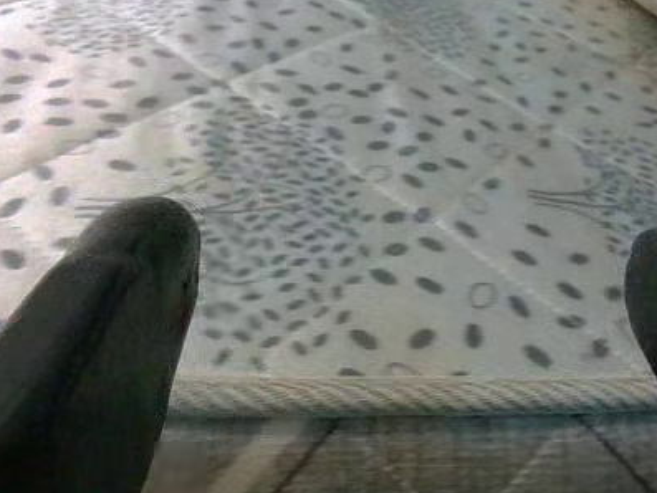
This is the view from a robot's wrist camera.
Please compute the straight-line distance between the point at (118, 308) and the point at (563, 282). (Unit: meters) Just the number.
0.176
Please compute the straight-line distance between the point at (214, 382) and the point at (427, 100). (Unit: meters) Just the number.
0.158
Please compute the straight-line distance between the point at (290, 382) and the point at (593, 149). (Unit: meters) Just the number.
0.176
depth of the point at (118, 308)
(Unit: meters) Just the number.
0.074
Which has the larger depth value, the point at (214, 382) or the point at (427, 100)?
point at (427, 100)
